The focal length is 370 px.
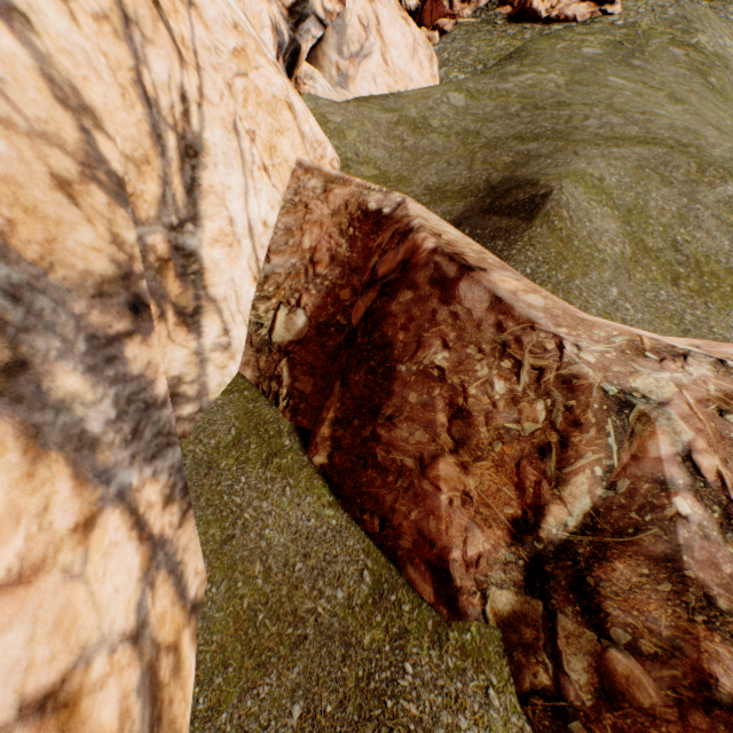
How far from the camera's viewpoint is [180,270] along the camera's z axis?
228 inches

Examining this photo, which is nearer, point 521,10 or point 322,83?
point 322,83

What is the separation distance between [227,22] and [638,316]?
9.39 metres

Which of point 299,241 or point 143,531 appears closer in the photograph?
point 143,531

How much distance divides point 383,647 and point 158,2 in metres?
8.82

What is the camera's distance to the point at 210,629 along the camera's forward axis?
3.98 metres

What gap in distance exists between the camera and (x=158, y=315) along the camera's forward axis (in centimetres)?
532

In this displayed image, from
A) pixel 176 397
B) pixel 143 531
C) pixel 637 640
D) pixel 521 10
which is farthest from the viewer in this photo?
pixel 521 10

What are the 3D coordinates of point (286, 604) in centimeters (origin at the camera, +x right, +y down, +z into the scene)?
(-87, 260, 400)

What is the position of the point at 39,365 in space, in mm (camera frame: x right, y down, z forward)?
(-2460, -4, 2758)

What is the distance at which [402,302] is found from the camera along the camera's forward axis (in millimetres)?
4938

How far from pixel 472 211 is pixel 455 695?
837 centimetres

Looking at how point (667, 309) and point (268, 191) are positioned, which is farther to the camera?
point (268, 191)

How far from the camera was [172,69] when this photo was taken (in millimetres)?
5449

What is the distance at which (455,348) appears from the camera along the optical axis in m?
4.39

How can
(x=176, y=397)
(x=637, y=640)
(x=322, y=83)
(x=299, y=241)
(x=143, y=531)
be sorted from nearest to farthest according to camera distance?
(x=637, y=640), (x=143, y=531), (x=176, y=397), (x=299, y=241), (x=322, y=83)

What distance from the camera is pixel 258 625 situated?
12.9 ft

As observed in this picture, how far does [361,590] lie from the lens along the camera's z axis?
3.93 meters

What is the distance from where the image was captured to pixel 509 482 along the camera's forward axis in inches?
149

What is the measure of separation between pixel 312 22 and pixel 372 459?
51.7 feet

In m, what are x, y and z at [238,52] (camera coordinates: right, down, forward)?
(-2.55, -6.27, 7.31)

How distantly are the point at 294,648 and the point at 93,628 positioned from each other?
1.86 meters

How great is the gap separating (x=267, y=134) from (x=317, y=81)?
841 cm
